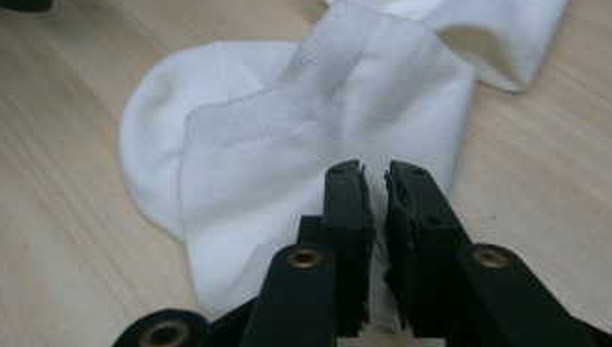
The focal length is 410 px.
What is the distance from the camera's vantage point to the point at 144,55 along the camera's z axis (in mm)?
156

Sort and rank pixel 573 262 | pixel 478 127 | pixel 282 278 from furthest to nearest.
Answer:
pixel 478 127 → pixel 573 262 → pixel 282 278

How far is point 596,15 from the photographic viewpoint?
14.2cm

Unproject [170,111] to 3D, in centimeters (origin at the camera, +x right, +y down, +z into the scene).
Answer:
(-4.4, -2.1, 13.8)

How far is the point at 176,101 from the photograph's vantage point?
0.140 meters

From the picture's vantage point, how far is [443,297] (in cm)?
7.0

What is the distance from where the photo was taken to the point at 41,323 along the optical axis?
115 millimetres

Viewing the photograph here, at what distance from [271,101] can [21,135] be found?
0.320ft

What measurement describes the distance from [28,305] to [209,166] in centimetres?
6.2

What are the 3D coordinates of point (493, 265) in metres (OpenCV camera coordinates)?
(0.030, 0.015, 0.062)

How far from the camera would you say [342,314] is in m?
0.072

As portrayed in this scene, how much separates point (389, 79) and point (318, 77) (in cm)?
2.1

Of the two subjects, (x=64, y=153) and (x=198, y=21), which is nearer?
(x=64, y=153)

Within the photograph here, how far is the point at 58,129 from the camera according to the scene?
0.473 ft

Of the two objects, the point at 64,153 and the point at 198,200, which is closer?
the point at 198,200

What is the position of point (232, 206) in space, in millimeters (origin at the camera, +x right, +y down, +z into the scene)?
(-18, 8, 105)

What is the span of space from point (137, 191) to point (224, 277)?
4.8cm

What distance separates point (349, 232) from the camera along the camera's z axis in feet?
0.229

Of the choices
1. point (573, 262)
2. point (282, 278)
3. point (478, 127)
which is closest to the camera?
point (282, 278)

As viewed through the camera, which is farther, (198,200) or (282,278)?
(198,200)

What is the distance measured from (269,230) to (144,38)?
0.342 ft

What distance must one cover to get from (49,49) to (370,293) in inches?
6.04

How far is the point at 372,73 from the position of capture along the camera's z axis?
10.9cm
